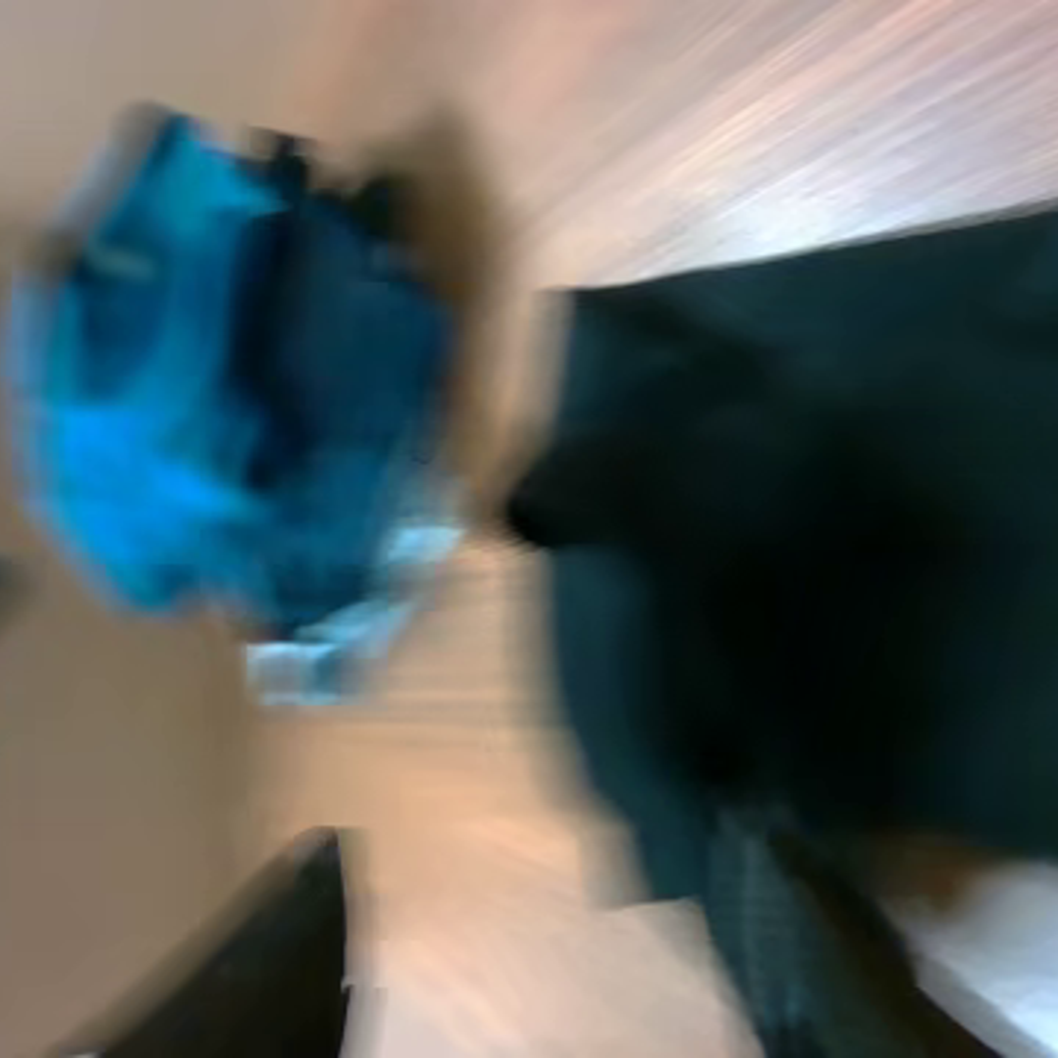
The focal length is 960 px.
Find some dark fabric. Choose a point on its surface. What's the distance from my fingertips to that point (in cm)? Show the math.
Where the fingertips would meet: at (564, 876), depth: about 9.5 cm
Dark fabric: at (853, 498), depth: about 25.6 cm
Ahead = object depth - fingertip depth = 25.6 - 9.5 = 16.1 cm
Right of the fingertips: about 7.7 cm
Down from the fingertips: about -4.3 cm
Distance = sqrt(ahead^2 + right^2 + down^2) = sqrt(16.1^2 + 7.7^2 + (-4.3)^2) = 18.4 cm
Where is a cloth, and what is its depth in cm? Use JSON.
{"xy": [227, 324], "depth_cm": 46.2}
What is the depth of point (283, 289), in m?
0.479
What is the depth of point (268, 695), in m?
0.832
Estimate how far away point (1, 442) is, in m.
0.894
